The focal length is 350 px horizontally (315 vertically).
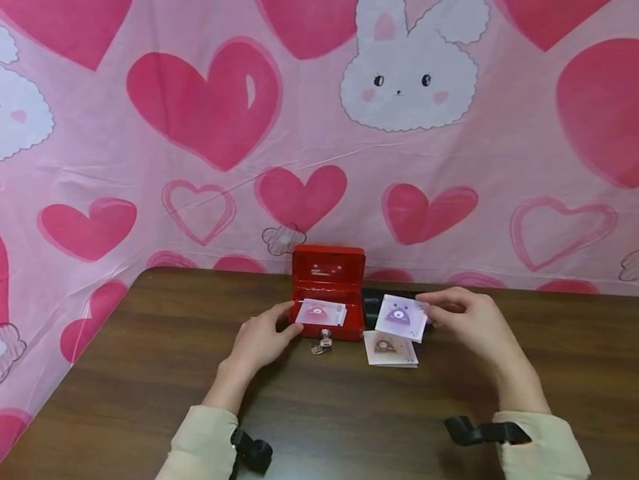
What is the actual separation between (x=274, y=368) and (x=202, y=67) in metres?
0.526

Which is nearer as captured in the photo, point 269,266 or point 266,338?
point 266,338

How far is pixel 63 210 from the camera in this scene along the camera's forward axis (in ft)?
1.664

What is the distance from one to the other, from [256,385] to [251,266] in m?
0.289

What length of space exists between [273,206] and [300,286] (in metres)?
0.174

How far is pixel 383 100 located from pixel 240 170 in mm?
253

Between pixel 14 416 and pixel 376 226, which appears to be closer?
pixel 14 416

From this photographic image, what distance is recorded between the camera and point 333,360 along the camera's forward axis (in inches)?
22.55

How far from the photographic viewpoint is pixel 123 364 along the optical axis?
0.526 m

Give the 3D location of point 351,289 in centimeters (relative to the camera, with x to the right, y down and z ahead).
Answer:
(5.6, 10.0, 66.2)

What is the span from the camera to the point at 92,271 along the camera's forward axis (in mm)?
583

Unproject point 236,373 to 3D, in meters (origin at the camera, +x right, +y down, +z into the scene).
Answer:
(-0.108, 0.192, 0.449)

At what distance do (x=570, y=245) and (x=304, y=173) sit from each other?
0.474 meters

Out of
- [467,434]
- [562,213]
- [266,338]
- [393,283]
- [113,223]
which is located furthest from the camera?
[393,283]

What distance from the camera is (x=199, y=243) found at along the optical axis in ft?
2.322

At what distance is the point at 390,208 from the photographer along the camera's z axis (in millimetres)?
637

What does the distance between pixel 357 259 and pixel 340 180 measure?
6.12 inches

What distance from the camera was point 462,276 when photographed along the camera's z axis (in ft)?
2.435

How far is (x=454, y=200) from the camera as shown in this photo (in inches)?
24.80

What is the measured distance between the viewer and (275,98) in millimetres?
521

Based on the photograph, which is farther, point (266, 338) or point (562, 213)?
point (562, 213)

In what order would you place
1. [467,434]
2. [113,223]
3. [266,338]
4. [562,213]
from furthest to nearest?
[562,213] → [113,223] → [266,338] → [467,434]

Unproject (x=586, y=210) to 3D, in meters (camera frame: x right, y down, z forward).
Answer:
(0.417, -0.053, 0.636)
